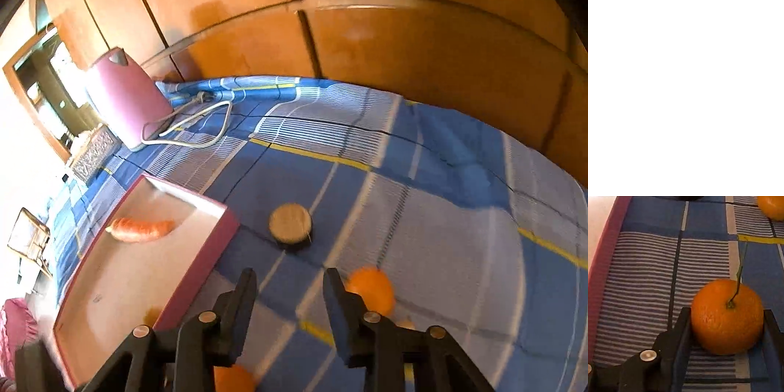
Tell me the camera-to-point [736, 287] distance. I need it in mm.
107 millimeters

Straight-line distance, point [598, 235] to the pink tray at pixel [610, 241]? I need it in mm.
27 millimeters

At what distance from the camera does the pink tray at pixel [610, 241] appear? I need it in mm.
139 millimeters

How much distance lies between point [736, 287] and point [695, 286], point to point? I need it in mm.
38 millimeters

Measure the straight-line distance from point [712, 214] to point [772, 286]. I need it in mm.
82 millimeters

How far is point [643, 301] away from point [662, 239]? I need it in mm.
54 millimeters

